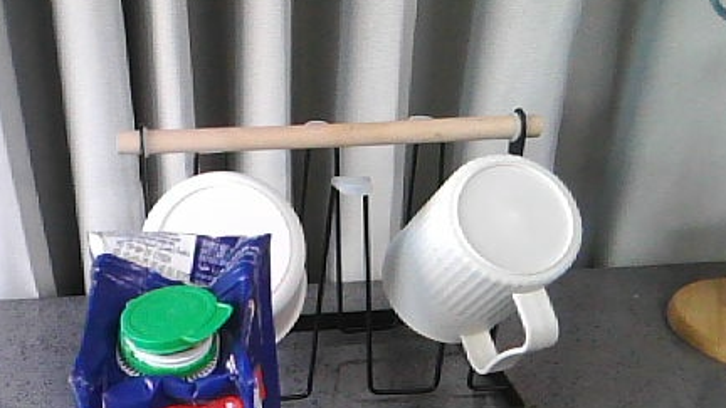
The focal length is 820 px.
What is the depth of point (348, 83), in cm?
61.1
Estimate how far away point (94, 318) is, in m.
0.253
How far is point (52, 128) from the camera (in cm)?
62.3
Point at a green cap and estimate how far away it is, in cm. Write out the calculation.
Location: (170, 319)
Endpoints: (122, 331), (228, 305)
Apparent span = √((228 - 122)² + (331 - 305)²) = 109 px
Physical span ≈ 3.2 cm
Distance = focal length · physical span / apparent span = 820 · 3.2 / 109 = 24.1 cm
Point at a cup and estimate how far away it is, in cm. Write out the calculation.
Location: (498, 232)
Endpoints: (430, 337), (567, 189)
Apparent span = √((567 - 430)² + (337 - 189)²) = 202 px
Physical span ≈ 11.2 cm
Distance = focal length · physical span / apparent span = 820 · 11.2 / 202 = 45.5 cm
